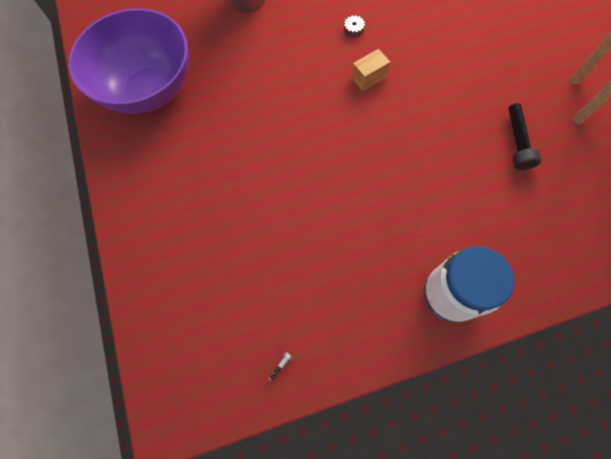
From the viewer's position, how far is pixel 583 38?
23.03 inches

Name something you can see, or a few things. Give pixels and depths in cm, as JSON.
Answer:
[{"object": "block", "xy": [370, 69], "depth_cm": 54.1}, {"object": "gear", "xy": [353, 27], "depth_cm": 58.6}, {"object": "bowl", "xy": [131, 60], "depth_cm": 58.0}, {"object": "jar", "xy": [469, 285], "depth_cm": 37.7}]

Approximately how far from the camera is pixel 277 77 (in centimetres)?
57.6

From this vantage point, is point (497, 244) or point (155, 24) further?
point (155, 24)

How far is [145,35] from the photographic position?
56.8 centimetres

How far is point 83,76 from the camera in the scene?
1.745 feet

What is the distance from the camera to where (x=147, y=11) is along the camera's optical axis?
540 millimetres

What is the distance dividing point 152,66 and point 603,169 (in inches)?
24.64

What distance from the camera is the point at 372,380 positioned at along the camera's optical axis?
44.2cm

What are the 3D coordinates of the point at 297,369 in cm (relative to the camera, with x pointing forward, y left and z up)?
(44.7, 0.9, -15.5)

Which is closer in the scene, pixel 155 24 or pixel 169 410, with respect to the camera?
pixel 169 410

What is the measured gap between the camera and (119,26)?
554 mm

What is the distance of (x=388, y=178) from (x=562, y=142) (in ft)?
0.778

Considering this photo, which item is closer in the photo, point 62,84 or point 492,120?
point 492,120

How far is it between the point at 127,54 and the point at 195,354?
427 mm

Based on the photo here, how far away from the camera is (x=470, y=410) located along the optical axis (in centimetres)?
108.5

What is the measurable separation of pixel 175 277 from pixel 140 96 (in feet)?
0.881

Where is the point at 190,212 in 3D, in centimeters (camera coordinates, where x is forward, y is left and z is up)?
(51.2, 14.6, 2.1)
